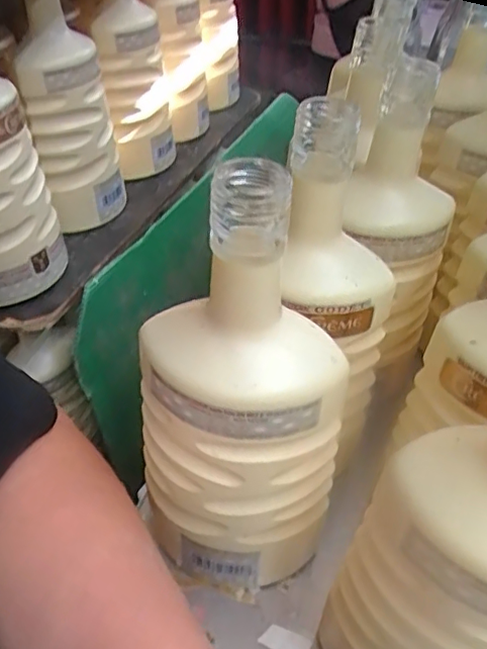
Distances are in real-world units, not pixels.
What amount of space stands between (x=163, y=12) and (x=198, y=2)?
4.5cm

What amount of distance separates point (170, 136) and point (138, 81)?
3.59 inches

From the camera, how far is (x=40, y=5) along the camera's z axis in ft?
1.556

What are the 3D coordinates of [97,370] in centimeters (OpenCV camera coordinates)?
(-13.8, 4.3, 54.6)

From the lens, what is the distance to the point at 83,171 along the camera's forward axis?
0.541m

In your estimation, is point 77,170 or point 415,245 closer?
point 415,245

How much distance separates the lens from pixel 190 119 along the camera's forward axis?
0.693m

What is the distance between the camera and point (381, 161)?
0.342 m

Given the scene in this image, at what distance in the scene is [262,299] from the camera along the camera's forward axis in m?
0.235

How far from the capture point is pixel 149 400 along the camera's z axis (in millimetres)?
282

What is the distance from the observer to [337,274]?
29.1 cm

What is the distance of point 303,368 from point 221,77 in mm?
575

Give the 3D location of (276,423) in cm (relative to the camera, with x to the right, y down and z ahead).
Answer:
(1.4, 4.3, 24.9)

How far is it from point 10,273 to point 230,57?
0.404 metres

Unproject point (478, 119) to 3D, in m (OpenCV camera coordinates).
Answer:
(0.167, -0.146, 0.408)

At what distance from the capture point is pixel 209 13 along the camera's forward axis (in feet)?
2.132

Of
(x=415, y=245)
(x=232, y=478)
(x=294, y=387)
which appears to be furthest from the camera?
(x=415, y=245)

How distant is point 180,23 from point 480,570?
23.53 inches

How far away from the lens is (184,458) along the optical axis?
10.99 inches

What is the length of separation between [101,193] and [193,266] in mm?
148

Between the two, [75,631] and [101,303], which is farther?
[101,303]

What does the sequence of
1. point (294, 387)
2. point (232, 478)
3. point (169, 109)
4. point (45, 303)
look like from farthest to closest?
point (169, 109) > point (45, 303) > point (232, 478) > point (294, 387)
